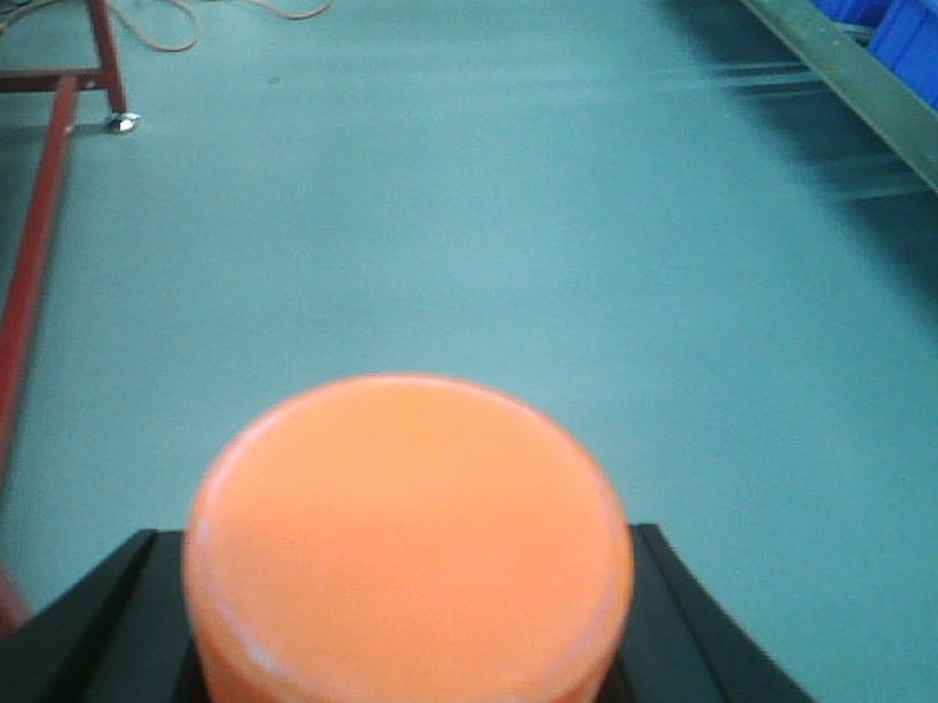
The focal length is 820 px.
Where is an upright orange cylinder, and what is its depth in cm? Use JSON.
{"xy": [408, 531], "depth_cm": 9.7}
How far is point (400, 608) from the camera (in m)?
0.090
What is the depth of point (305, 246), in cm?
174.6
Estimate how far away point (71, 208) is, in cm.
171.1
